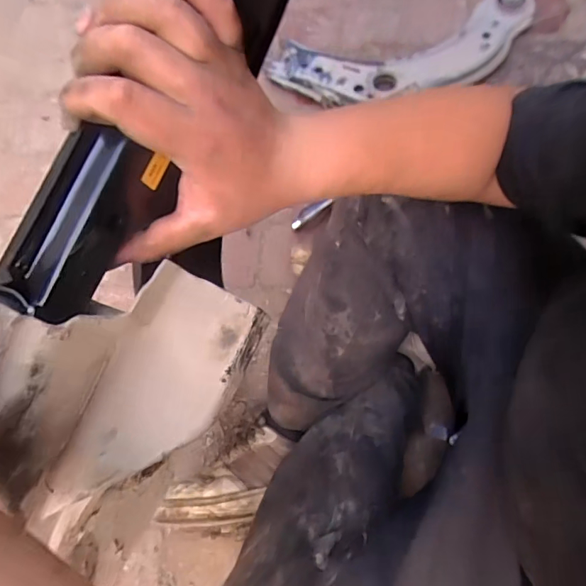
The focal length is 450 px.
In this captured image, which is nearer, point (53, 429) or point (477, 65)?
point (53, 429)

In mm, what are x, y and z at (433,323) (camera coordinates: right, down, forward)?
(161, 35, 504)

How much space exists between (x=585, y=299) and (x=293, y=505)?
1.148ft

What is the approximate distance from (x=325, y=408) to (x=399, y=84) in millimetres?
549

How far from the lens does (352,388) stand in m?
0.57

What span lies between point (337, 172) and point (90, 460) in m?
0.24

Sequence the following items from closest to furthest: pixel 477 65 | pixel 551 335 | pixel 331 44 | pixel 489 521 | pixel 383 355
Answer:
pixel 551 335 < pixel 489 521 < pixel 383 355 < pixel 477 65 < pixel 331 44

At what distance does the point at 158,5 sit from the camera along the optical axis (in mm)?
212

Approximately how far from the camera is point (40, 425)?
23.3 centimetres

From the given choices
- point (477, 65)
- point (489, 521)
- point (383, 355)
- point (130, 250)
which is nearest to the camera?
point (130, 250)

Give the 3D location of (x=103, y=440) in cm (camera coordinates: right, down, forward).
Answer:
(-10.9, 8.6, 27.4)

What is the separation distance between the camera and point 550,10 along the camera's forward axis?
0.78m

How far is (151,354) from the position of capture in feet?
0.90

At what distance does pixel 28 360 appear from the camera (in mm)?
215

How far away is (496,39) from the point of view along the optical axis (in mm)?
763

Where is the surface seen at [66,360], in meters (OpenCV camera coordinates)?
(-0.109, 0.033, 0.229)

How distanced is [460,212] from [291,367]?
305mm

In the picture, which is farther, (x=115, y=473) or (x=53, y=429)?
(x=115, y=473)

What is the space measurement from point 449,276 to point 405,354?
0.19 m

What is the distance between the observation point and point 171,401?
27.7cm

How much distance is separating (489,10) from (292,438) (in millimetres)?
798

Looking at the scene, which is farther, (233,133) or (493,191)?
(493,191)

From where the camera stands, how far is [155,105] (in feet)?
0.73
